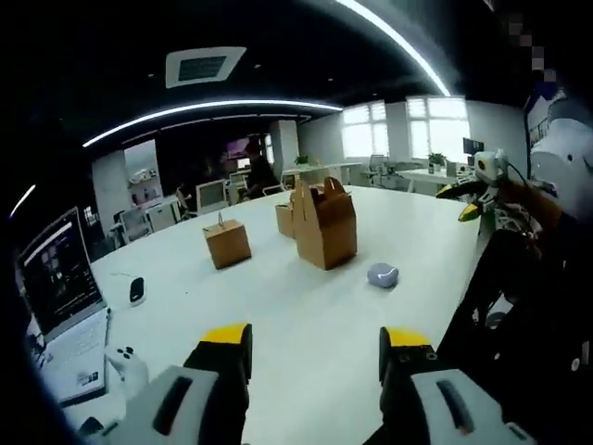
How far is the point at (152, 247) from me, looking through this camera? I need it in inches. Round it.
approximately 24 inches
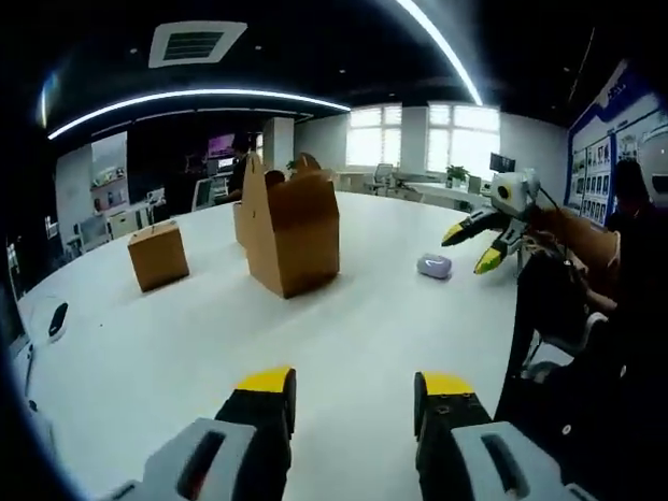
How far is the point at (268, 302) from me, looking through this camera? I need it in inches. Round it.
approximately 10 inches
